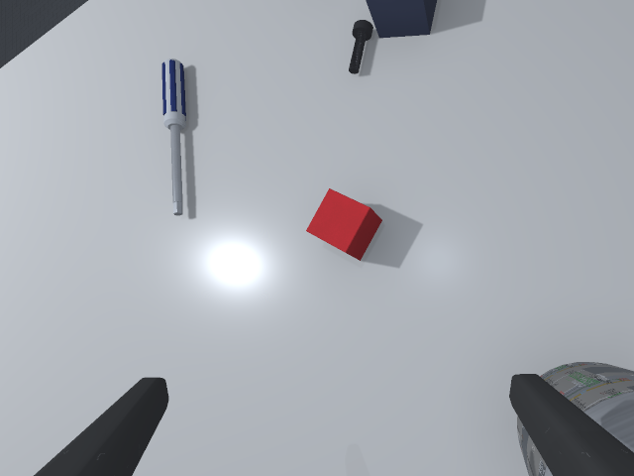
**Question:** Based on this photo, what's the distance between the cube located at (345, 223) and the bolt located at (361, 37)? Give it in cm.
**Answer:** 15.1 centimetres

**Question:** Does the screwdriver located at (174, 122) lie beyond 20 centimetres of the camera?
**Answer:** yes

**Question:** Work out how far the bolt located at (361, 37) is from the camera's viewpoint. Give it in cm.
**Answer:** 29.1 centimetres

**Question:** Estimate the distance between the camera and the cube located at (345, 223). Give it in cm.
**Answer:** 24.1 centimetres

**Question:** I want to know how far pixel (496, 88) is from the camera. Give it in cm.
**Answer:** 25.4 centimetres

